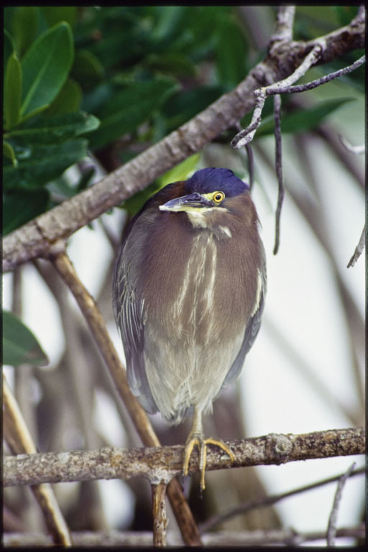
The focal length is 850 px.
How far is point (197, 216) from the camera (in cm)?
70.7
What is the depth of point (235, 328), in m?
0.749
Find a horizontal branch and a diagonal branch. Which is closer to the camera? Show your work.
Horizontal branch: pixel (172, 459), depth ≈ 73.0 cm
Diagonal branch: pixel (169, 147), depth ≈ 81.5 cm
Depths: 73.0 < 81.5
Answer: horizontal branch
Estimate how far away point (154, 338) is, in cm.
77.3
